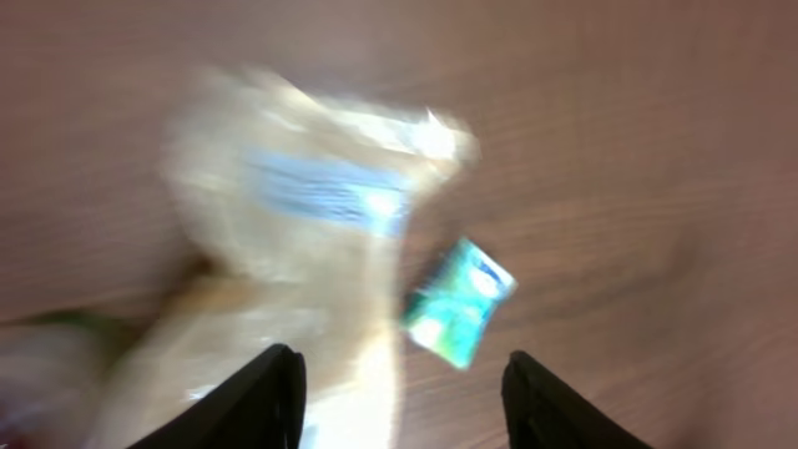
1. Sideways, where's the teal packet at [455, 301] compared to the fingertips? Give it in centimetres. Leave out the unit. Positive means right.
3.8
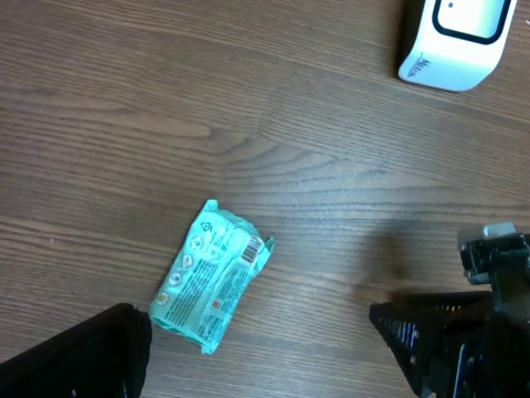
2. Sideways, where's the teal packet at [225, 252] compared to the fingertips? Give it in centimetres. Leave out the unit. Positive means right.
-8.1
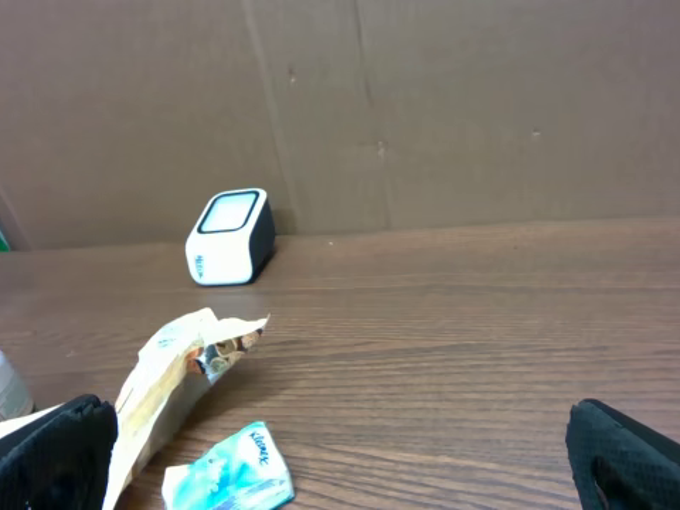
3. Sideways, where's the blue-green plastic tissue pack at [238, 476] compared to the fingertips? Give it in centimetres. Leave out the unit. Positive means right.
-7.0
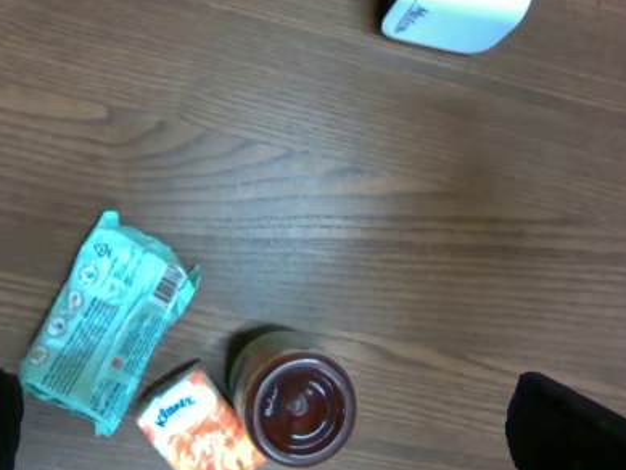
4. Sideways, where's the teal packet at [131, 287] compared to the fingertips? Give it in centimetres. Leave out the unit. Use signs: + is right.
-8.2
